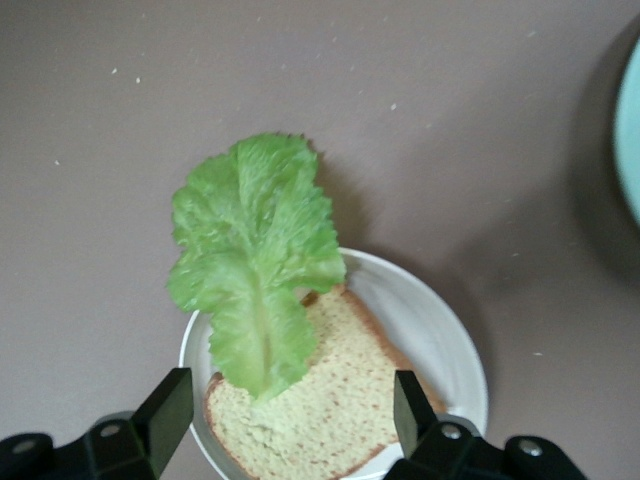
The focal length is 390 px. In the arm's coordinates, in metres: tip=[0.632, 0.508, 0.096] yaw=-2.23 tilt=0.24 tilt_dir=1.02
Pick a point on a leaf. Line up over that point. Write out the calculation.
Leaf: at (256, 278)
Going straight down, the gripper lands at: (334, 320)
Gap right in the image: about -0.036 m
Gap up in the image: about 0.033 m
Image right, in the arm's axes = (cos(yaw), sin(yaw)) = (cos(-2.23), sin(-2.23)) = (-0.612, -0.790)
Image up, in the arm's axes = (-sin(yaw), cos(yaw)) = (0.790, -0.612)
Move = gap right * image right + gap up * image up = -0.036 * (-0.612, -0.790) + 0.033 * (0.790, -0.612) = (0.048, 0.008) m
Goal = tip + move = (0.632, 0.508) + (0.048, 0.008) = (0.680, 0.516) m
Distance to move = sqrt(0.048^2 + 0.008^2) = 0.049 m
Already lined up (within 0.02 m)? 0.049 >= 0.02, so no
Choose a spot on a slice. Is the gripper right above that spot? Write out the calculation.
Slice: at (330, 400)
Going straight down, the gripper lands at: (334, 320)
Gap right in the image: about -0.003 m
Gap up in the image: about -0.054 m
Image right, in the arm's axes = (cos(yaw), sin(yaw)) = (cos(-2.23), sin(-2.23)) = (-0.612, -0.790)
Image up, in the arm's axes = (-sin(yaw), cos(yaw)) = (0.790, -0.612)
Move = gap right * image right + gap up * image up = -0.003 * (-0.612, -0.790) + (-0.054) * (0.790, -0.612) = (-0.041, 0.035) m
Goal = tip + move = (0.632, 0.508) + (-0.041, 0.035) = (0.591, 0.543) m
Distance to move = sqrt((-0.041)^2 + 0.035^2) = 0.054 m
Lined up (within 0.02 m)? 0.054 >= 0.02, so no
